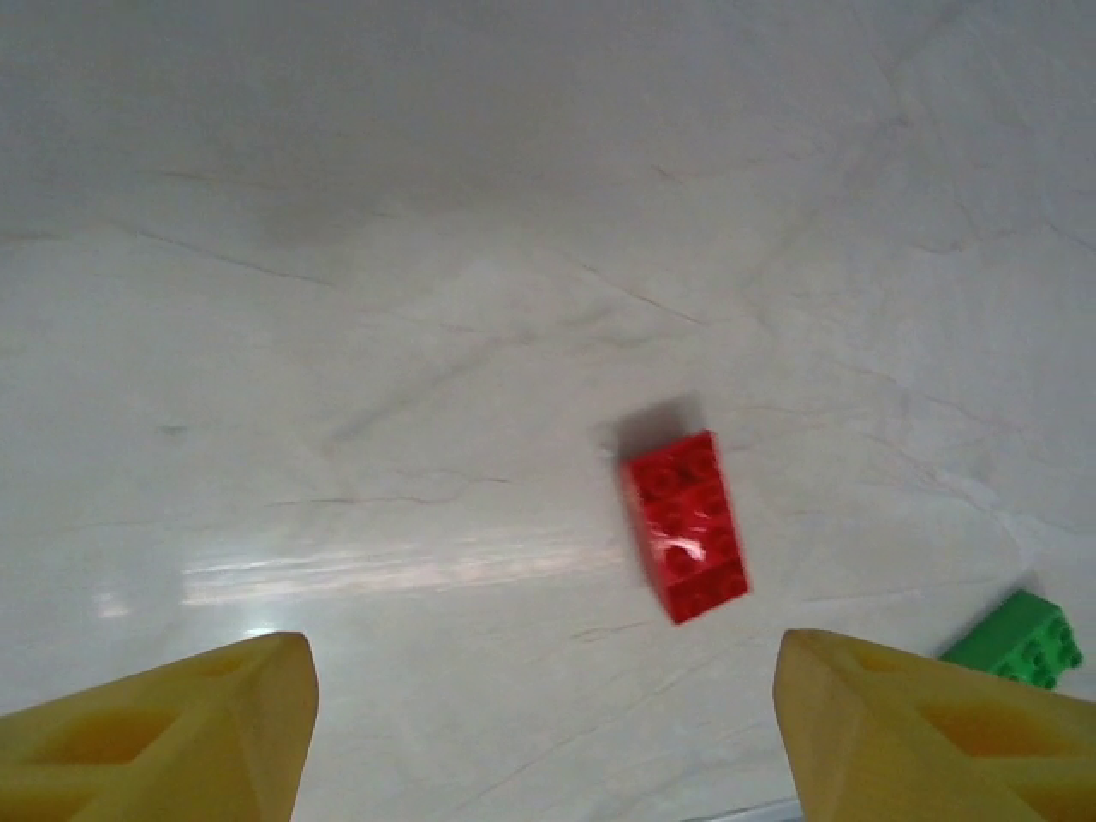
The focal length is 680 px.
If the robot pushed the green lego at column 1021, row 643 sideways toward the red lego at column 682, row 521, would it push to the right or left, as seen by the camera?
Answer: left
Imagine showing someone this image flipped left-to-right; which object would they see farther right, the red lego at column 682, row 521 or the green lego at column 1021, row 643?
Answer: the red lego
